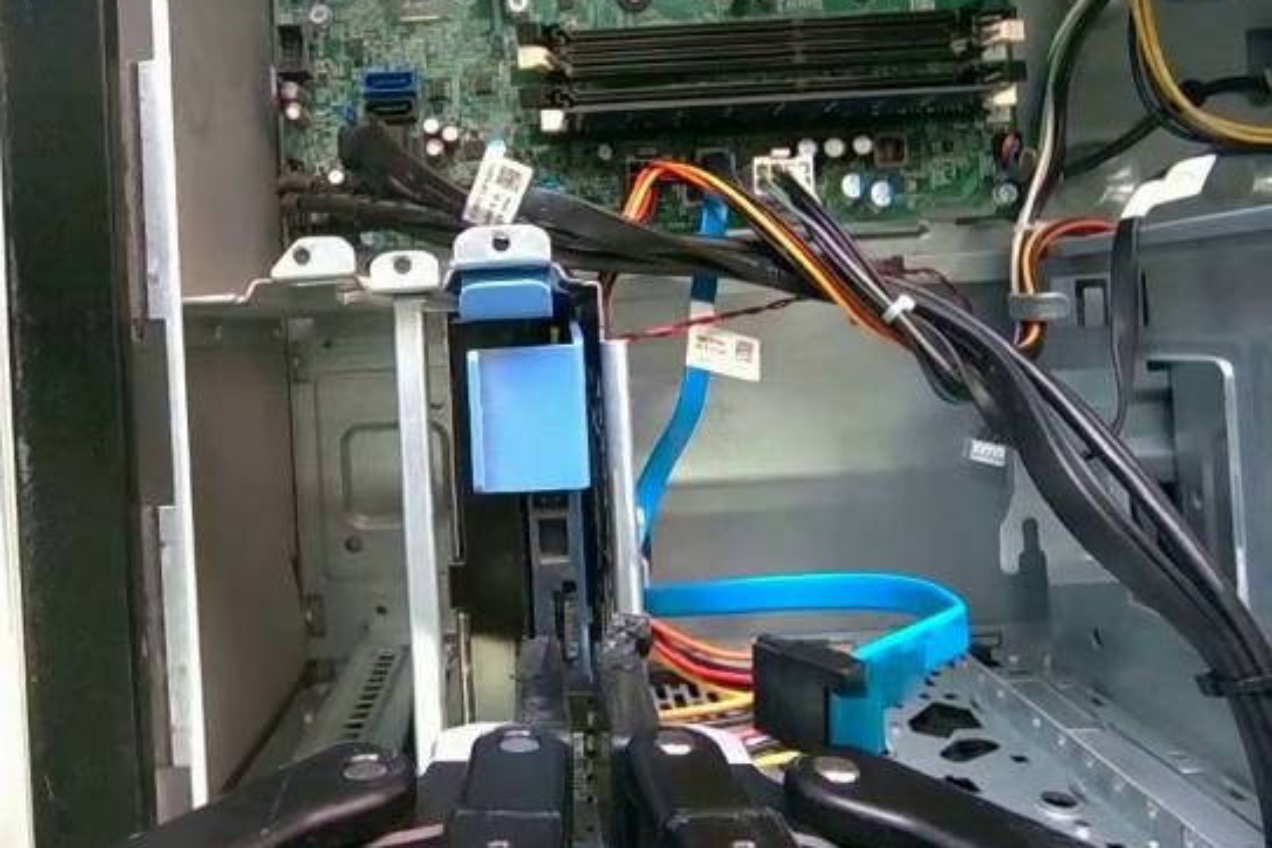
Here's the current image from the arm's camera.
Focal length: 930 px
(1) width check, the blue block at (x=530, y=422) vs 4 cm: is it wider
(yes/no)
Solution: no
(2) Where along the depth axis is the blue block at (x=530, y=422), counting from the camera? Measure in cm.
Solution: Depth: 16.7 cm.
